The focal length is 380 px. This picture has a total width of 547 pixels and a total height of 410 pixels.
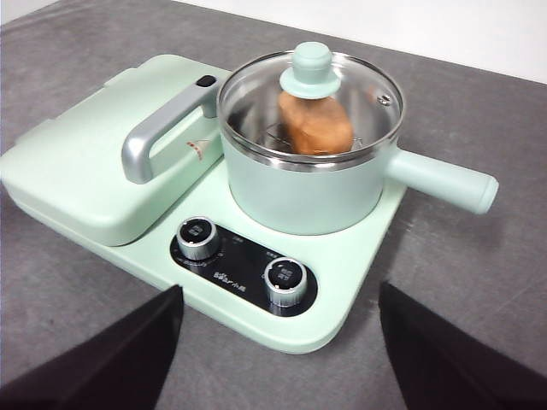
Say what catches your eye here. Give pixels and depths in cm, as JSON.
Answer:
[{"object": "small steamer", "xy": [312, 196], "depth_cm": 30.8}, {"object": "lid", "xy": [377, 98], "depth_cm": 33.4}, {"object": "potato", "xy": [314, 125], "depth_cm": 32.1}, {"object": "flat griddle cover", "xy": [80, 172], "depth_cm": 35.3}]

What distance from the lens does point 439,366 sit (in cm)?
8.4

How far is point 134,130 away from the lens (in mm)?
332

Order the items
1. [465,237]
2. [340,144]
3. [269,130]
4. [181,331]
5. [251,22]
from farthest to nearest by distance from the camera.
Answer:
[251,22], [465,237], [269,130], [181,331], [340,144]

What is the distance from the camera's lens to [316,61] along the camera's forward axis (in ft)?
0.963

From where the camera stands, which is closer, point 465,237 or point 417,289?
point 417,289

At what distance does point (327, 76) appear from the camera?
31.0 cm

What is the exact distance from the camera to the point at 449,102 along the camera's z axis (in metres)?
0.577

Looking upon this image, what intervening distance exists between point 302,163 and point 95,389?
0.738 ft

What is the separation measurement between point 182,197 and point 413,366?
0.310 meters

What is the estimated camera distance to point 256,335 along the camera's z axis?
0.947ft

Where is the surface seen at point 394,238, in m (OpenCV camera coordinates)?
(0.121, 0.037, 0.410)

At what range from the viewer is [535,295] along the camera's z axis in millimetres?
362

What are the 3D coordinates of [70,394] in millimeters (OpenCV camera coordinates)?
(-37, 34, 68)

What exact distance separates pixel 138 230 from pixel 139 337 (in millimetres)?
260

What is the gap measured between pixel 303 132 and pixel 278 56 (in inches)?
3.45

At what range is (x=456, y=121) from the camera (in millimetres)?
545
